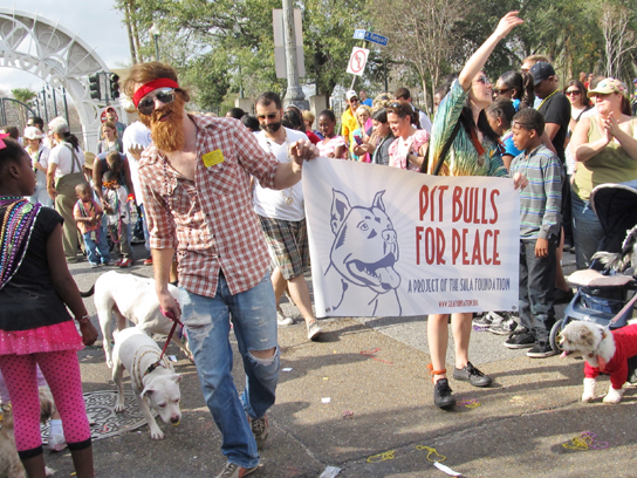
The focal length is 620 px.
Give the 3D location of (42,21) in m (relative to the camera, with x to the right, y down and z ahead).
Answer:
(-9.91, -7.82, 22.72)

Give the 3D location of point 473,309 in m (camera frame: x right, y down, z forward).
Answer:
(1.04, 0.48, 4.10)

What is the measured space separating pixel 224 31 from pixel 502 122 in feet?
115

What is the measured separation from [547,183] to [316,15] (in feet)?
108

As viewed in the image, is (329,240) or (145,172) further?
(329,240)

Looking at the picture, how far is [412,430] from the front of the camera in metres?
3.84

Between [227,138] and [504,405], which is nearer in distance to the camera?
[227,138]

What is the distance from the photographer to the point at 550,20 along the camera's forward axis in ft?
126

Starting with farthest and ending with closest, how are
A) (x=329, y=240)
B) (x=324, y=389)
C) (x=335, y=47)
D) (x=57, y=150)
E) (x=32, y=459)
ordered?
1. (x=335, y=47)
2. (x=57, y=150)
3. (x=324, y=389)
4. (x=329, y=240)
5. (x=32, y=459)

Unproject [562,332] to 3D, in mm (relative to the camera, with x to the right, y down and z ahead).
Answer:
(1614, 615, 4017)

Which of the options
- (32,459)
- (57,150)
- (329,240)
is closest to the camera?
(32,459)

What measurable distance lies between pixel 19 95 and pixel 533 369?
57.9 meters

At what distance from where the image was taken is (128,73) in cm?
319

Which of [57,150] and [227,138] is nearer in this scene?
[227,138]

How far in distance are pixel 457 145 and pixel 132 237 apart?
351 inches

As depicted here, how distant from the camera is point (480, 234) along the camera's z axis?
4168 mm

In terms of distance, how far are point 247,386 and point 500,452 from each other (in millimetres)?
1497

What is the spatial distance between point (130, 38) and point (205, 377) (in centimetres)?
3714

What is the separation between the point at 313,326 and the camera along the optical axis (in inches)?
229

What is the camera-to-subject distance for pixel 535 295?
5040 millimetres

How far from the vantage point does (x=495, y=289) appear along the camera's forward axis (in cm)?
421

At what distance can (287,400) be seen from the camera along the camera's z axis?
14.8 ft

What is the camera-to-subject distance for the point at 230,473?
10.9 feet
